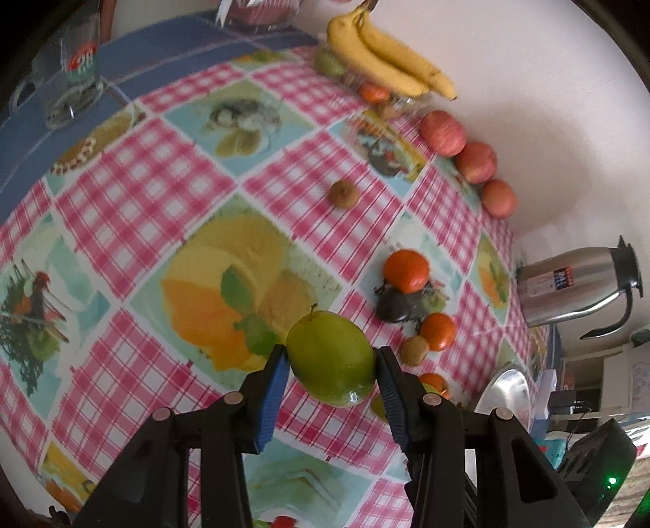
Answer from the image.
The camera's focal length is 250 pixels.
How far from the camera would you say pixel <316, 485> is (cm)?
The depth is 14.6 cm.
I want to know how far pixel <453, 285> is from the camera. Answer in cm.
26.6 cm.
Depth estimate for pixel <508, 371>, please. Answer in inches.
It's 9.8 in away.
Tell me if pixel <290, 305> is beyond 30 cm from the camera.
Nope
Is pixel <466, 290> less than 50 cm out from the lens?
Yep
